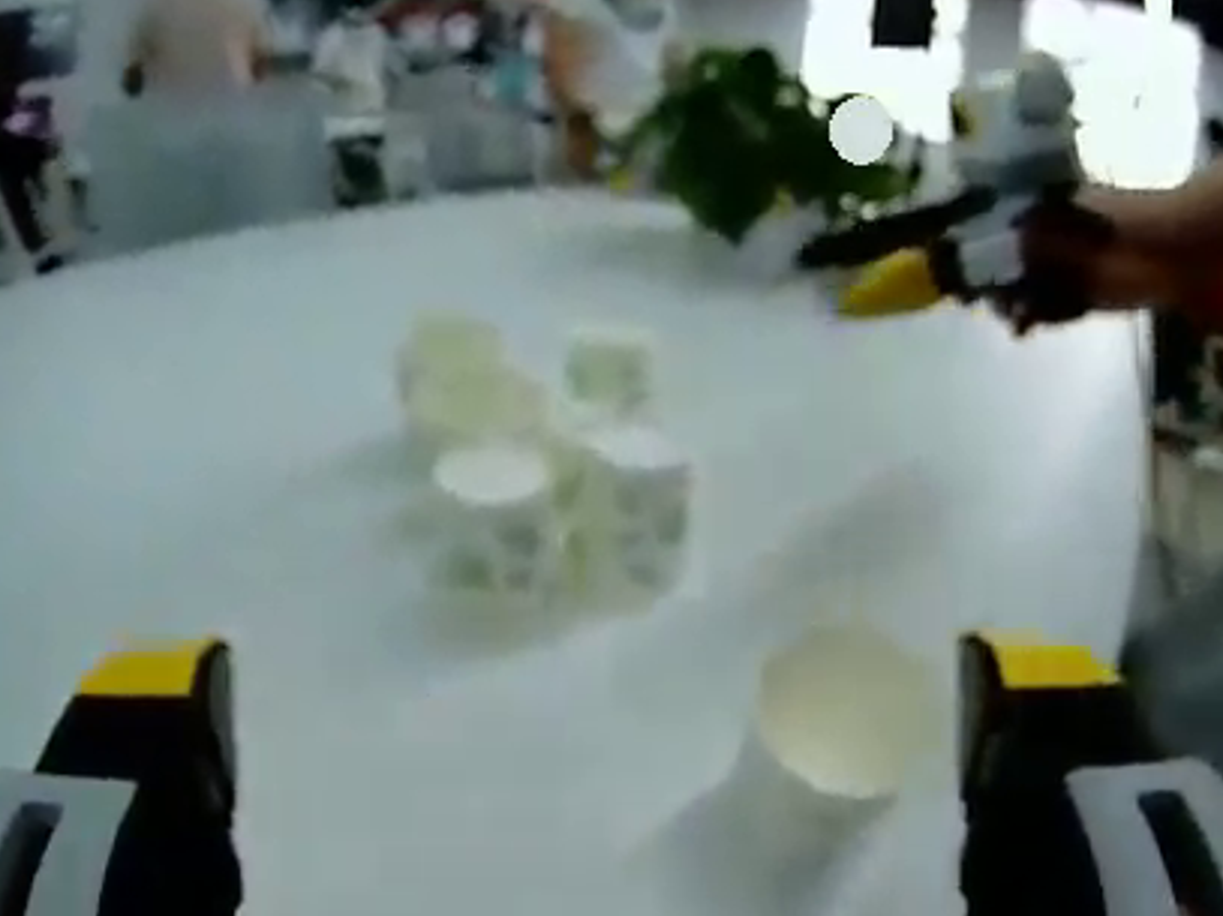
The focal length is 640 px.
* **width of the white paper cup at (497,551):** 2 in
